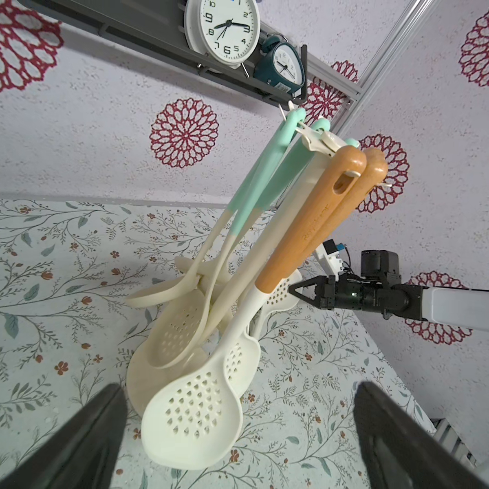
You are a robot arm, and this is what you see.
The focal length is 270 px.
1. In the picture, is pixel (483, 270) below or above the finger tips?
above
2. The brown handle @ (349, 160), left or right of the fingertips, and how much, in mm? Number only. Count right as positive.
64
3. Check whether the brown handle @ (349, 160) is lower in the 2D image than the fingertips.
no
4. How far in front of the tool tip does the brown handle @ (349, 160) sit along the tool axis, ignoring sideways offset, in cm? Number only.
11.2
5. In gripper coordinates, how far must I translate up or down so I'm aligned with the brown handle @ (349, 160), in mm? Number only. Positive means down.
-54
